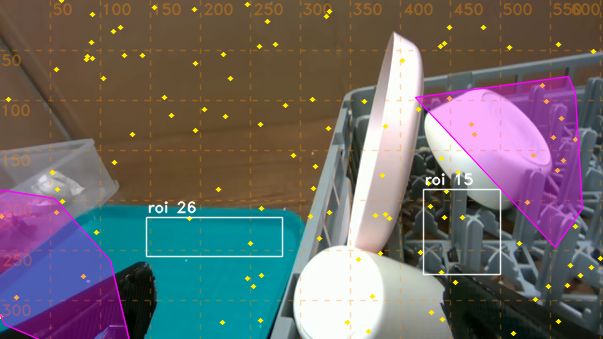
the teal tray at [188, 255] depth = 14.9 in
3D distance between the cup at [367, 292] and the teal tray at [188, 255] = 11.4 in
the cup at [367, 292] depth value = 5.9 in
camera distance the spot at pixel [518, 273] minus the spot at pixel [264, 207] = -7.5 in
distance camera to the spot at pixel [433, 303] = 6.9 in
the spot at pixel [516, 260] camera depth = 10.4 in
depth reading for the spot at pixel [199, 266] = 14.1 in
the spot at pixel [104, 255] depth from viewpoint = 16.5 in
